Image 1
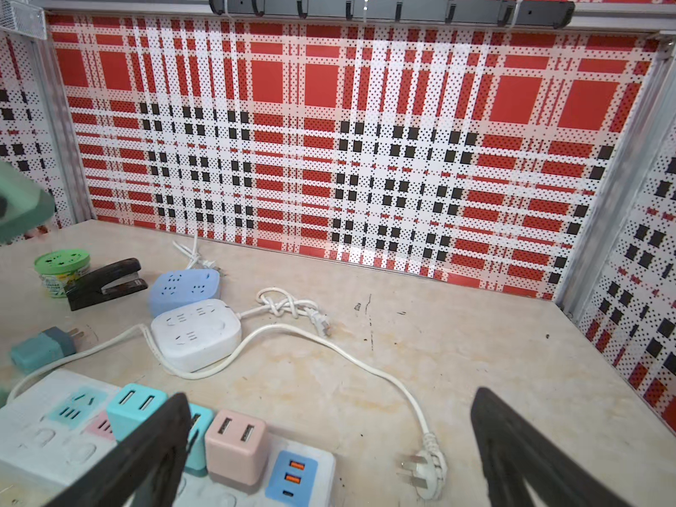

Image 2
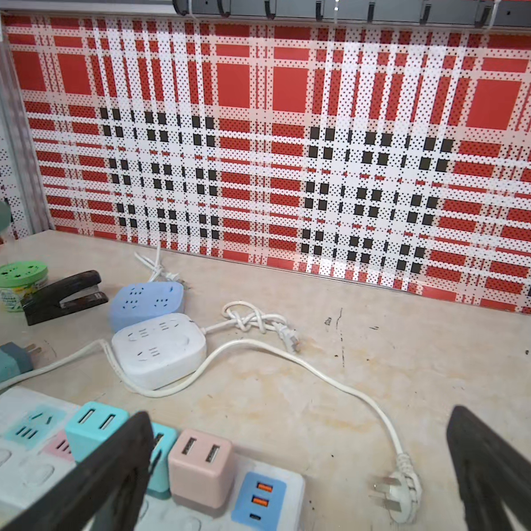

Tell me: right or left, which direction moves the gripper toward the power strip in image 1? left
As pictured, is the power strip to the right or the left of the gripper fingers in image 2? left
